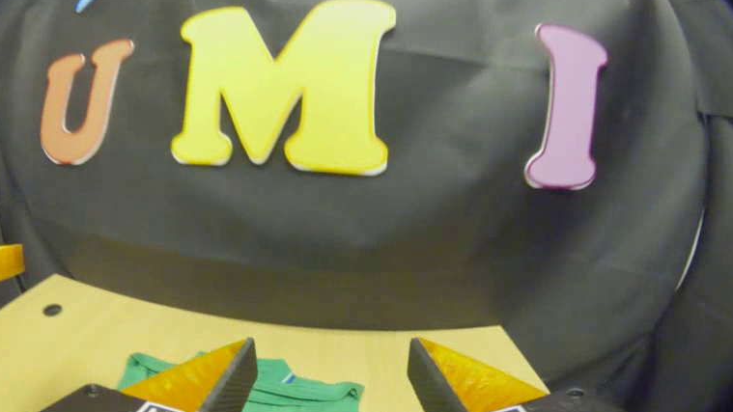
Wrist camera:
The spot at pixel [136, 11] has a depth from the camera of fourteen inches.
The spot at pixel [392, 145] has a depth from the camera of sixteen inches.
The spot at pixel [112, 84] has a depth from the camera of fifteen inches.
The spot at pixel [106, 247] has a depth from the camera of seventeen inches.
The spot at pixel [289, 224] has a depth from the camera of seventeen inches.
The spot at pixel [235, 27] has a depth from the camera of fifteen inches.
